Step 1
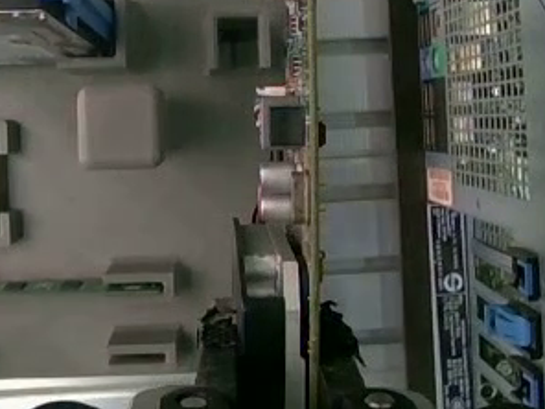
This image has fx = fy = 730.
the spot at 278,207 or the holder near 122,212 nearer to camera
The spot at 278,207.

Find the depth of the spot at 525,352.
27.2 centimeters.

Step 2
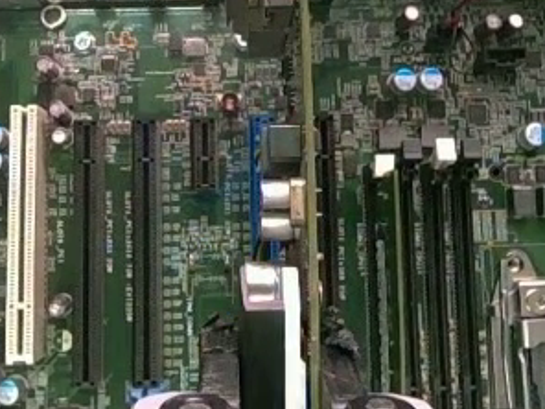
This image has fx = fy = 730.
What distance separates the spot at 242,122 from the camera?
29.4 centimeters.

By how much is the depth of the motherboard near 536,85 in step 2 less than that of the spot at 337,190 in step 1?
10.6 centimeters.

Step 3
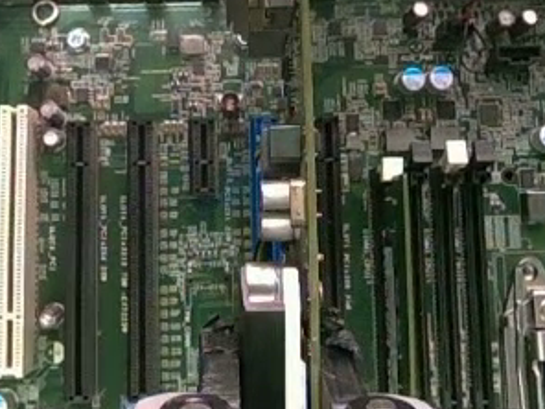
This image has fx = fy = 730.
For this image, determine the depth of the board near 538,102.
28.7 centimeters.

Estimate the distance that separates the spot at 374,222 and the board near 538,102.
8.1 centimeters.

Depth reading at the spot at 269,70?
28.2 centimeters.

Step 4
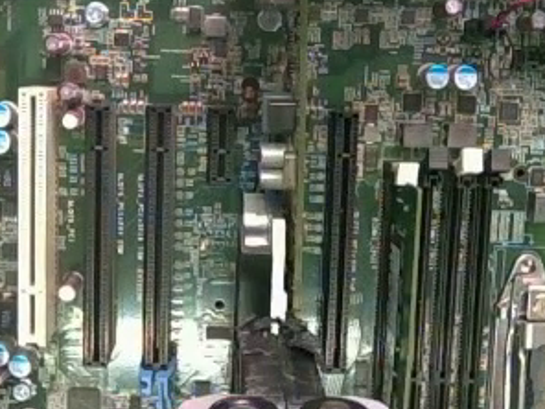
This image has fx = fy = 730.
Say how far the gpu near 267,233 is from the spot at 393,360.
10.9 centimeters.

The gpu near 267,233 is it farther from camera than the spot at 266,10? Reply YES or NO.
NO.

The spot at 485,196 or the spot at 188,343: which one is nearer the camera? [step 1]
The spot at 485,196.

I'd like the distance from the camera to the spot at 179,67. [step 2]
29.4 centimeters.

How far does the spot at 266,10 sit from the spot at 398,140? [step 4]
7.2 centimeters.

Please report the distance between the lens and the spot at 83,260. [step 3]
27.5 centimeters.

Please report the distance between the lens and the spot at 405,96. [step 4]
28.0 centimeters.

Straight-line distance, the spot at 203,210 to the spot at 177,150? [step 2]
2.7 centimeters.

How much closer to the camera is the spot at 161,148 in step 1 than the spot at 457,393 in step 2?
4.1 centimeters.

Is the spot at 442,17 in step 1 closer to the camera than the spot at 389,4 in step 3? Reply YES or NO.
NO.

